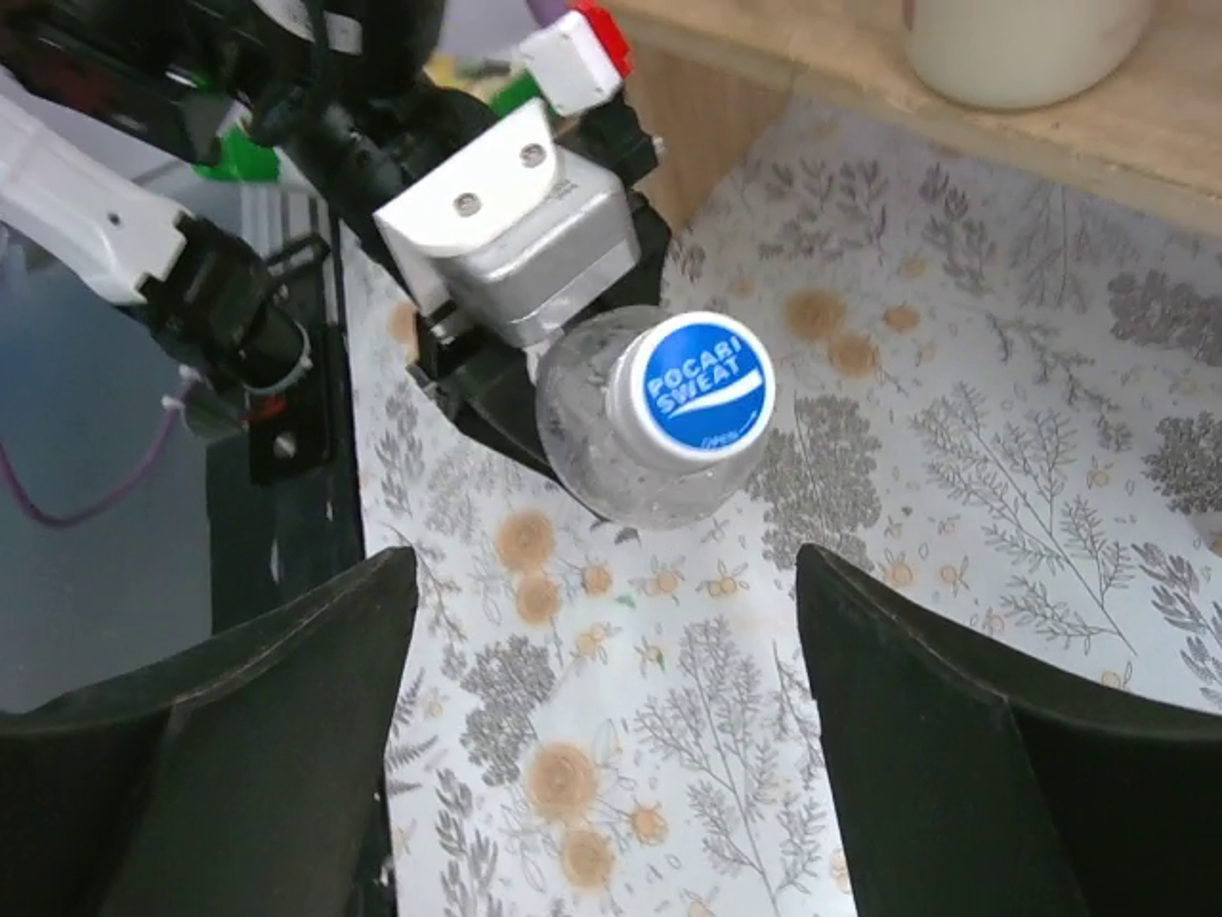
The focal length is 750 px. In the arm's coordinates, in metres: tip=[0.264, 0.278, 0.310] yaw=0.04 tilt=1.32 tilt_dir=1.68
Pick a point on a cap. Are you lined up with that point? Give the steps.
Cap: pixel (694, 383)
Going straight down, the gripper lands at: (754, 727)
Offset right in the picture ≈ 0.022 m, ignoring height (the point only appears left of the landing spot because of the viewpoint)
Offset up in the picture ≈ 0.028 m
Picture right, in the arm's axes = (cos(yaw), sin(yaw)) = (cos(0.04), sin(0.04)) = (0.999, 0.040)
Picture up, in the arm's axes = (-sin(yaw), cos(yaw)) = (-0.040, 0.999)
Move = offset right * picture right + offset up * picture up = 0.022 * (0.999, 0.040) + 0.028 * (-0.040, 0.999) = (0.021, 0.029) m
Goal = tip + move = (0.264, 0.278) + (0.021, 0.029) = (0.285, 0.307) m
Distance to move = sqrt(0.021^2 + 0.029^2) = 0.036 m
Lined up (within 0.02 m)? 0.036 >= 0.02, so no
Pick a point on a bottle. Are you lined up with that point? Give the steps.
Bottle: pixel (655, 402)
Going straight down, the gripper lands at: (754, 727)
Offset right in the picture ≈ 0.015 m, ignoring height (the point only appears left of the landing spot because of the viewpoint)
Offset up in the picture ≈ 0.025 m
Picture right, in the arm's axes = (cos(yaw), sin(yaw)) = (cos(0.04), sin(0.04)) = (0.999, 0.040)
Picture up, in the arm's axes = (-sin(yaw), cos(yaw)) = (-0.040, 0.999)
Move = offset right * picture right + offset up * picture up = 0.015 * (0.999, 0.040) + 0.025 * (-0.040, 0.999) = (0.014, 0.026) m
Goal = tip + move = (0.264, 0.278) + (0.014, 0.026) = (0.278, 0.304) m
Distance to move = sqrt(0.014^2 + 0.026^2) = 0.030 m
Lined up (within 0.02 m)? 0.030 >= 0.02, so no
